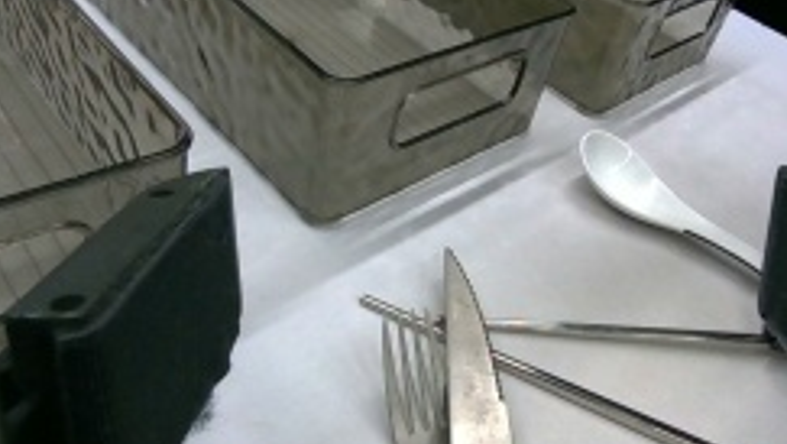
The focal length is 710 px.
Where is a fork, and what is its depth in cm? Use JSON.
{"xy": [416, 358], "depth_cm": 25.9}
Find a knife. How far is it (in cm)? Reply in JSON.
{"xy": [477, 413], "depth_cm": 23.4}
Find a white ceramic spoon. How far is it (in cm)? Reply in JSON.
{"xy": [626, 179], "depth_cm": 35.3}
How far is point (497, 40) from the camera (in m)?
0.307
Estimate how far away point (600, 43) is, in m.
0.394
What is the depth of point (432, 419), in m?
0.237
